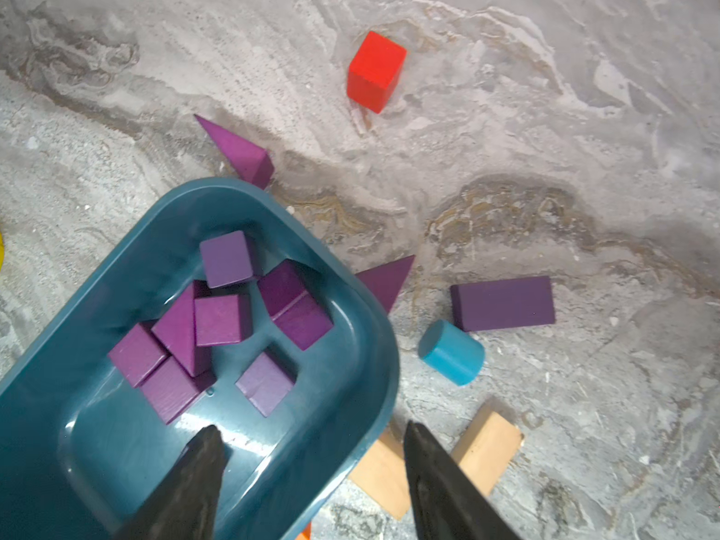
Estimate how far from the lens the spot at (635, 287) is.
24.6 centimetres, roughly.
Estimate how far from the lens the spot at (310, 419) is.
21.6 centimetres, roughly.
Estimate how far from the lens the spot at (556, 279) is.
24.2 centimetres, roughly.
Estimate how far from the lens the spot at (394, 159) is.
23.9 centimetres, roughly.
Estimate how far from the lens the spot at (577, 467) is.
23.3 centimetres, roughly.
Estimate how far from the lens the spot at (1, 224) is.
20.9 centimetres, roughly.
